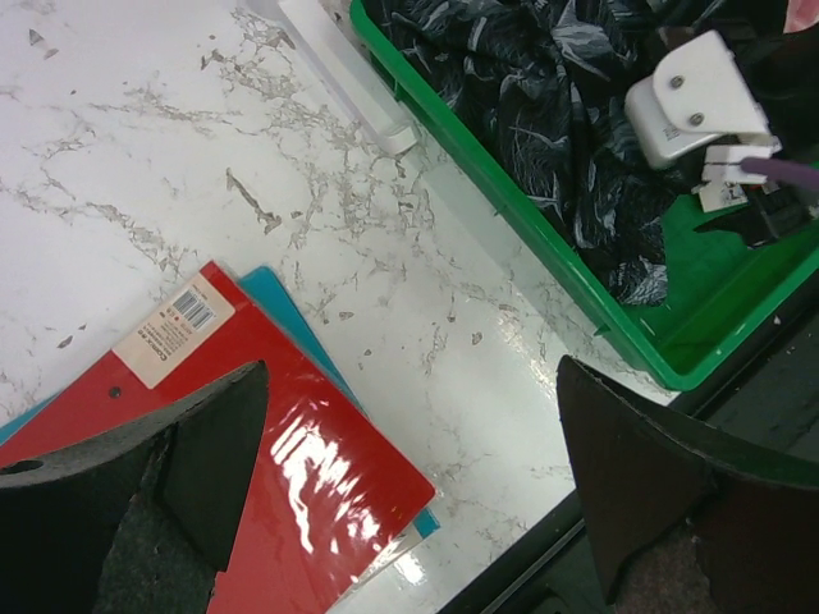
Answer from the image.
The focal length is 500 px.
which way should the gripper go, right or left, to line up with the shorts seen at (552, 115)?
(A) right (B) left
A
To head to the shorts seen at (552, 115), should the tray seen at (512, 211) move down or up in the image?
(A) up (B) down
A
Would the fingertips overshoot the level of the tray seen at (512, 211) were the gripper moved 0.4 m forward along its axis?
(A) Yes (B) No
A
